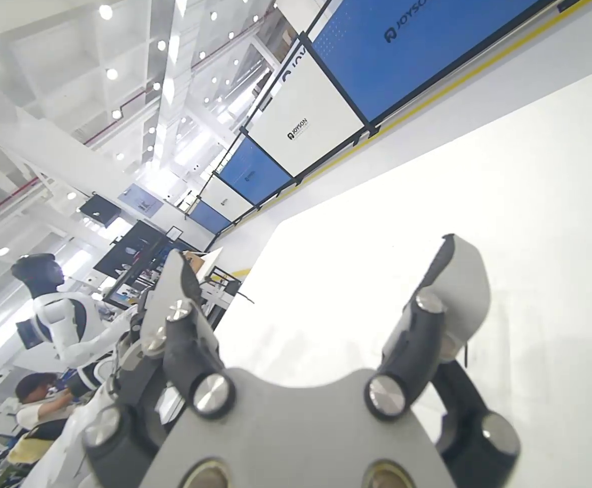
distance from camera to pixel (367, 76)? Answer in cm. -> 202.0 cm
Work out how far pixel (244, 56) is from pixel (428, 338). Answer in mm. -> 6295 mm
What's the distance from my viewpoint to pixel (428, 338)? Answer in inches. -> 2.6 in
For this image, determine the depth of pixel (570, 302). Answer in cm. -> 16.1 cm
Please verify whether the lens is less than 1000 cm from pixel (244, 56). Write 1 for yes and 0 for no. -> 1
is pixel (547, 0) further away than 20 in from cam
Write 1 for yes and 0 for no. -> 1
